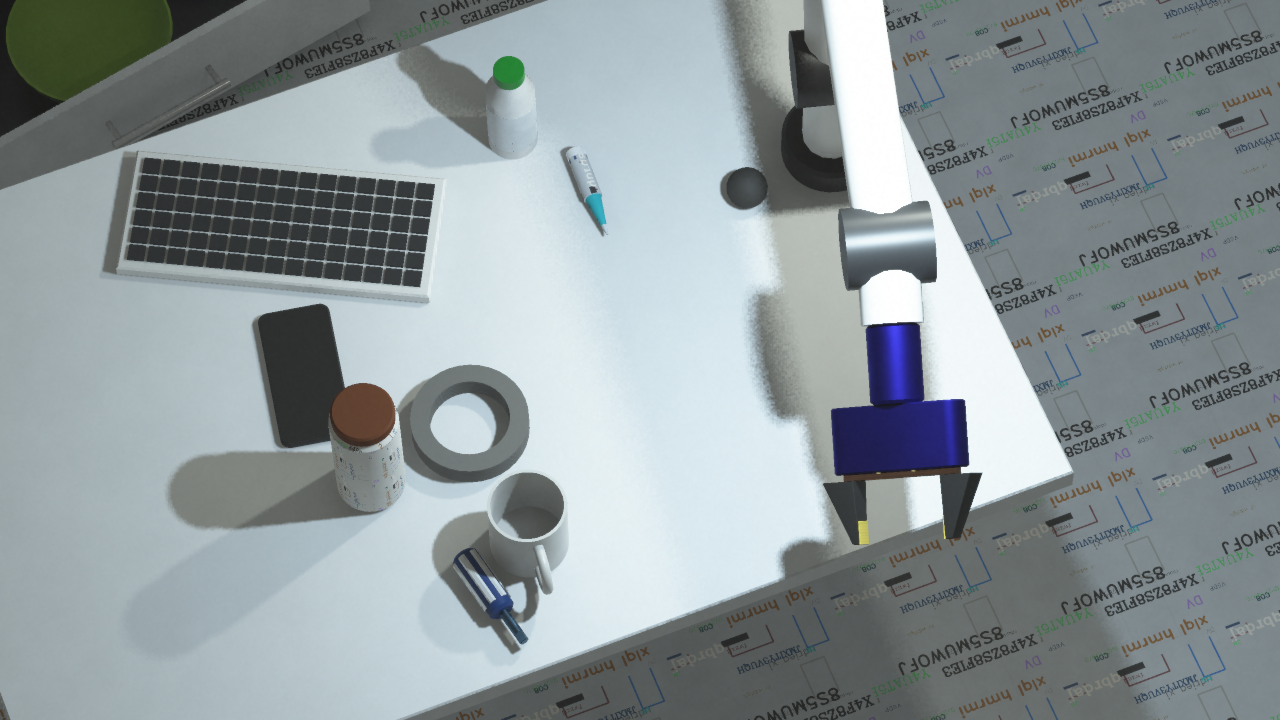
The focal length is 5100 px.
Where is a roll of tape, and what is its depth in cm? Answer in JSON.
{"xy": [459, 385], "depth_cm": 480.1}
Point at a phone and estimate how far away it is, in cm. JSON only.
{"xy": [301, 371], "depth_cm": 482.0}
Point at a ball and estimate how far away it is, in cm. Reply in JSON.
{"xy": [747, 187], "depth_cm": 487.2}
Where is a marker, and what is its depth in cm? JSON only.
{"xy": [587, 183], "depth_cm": 489.8}
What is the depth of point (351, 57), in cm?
603.3
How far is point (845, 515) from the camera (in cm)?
453.9
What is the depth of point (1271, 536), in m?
5.741
